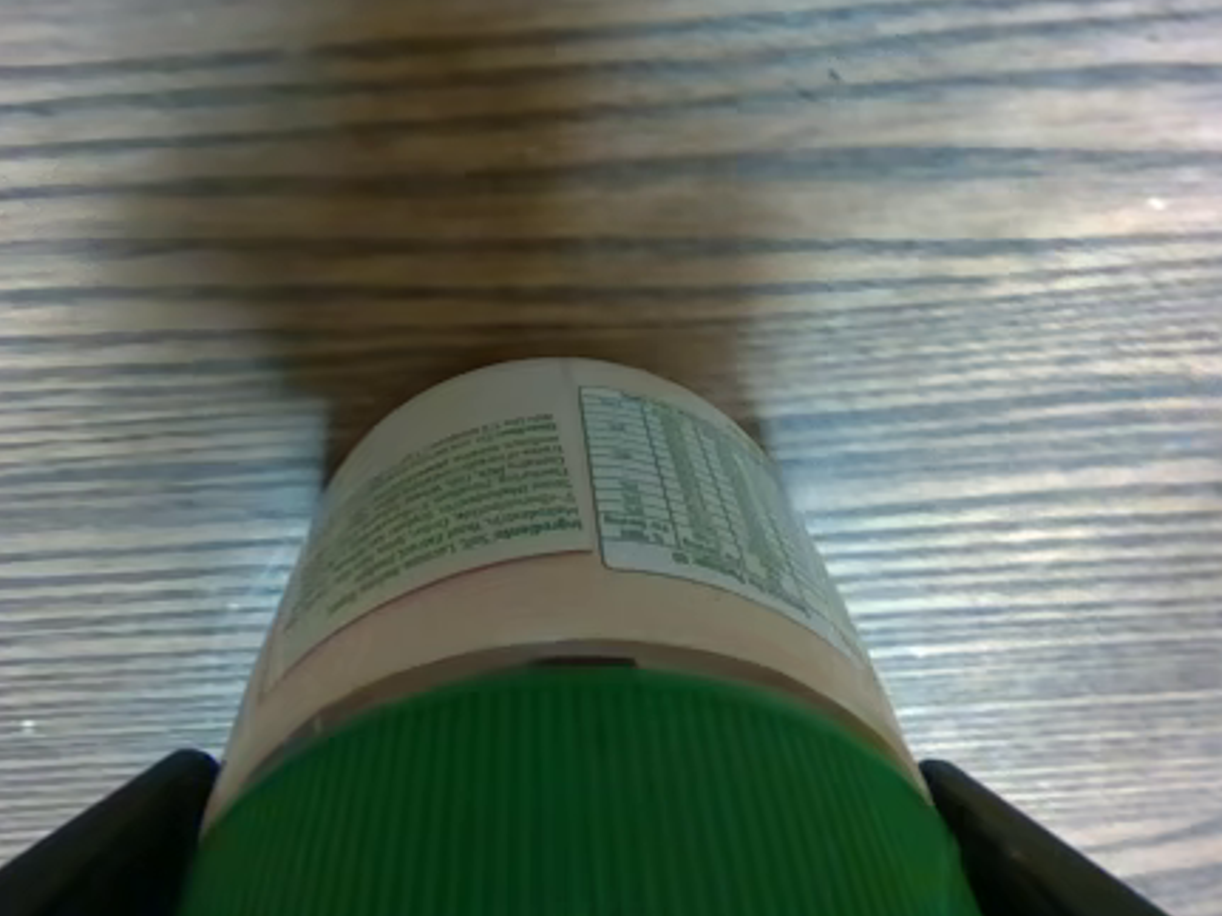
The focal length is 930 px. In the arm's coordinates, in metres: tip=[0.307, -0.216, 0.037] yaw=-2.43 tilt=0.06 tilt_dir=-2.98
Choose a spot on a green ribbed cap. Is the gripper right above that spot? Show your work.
Green ribbed cap: at (559, 826)
Where the gripper would land: (537, 562)
Gap right in the image ≈ -0.001 m
Gap up in the image ≈ 0.027 m, ignoring height (the point only appears below the landing spot because of the viewpoint)
Image right, in the arm's axes = (cos(yaw), sin(yaw)) = (cos(-2.43), sin(-2.43)) = (-0.757, -0.653)
Image up, in the arm's axes = (-sin(yaw), cos(yaw)) = (0.653, -0.757)
Move = gap right × image right + gap up × image up = -0.001 × (-0.757, -0.653) + 0.027 × (0.653, -0.757) = (0.018, -0.020) m
Goal = tip + move = (0.307, -0.216) + (0.018, -0.020) = (0.325, -0.236) m
Distance to move = √(0.018² + (-0.020)²) = 0.027 m
Lined up (within 0.02 m)? 0.027 ≥ 0.02, so no
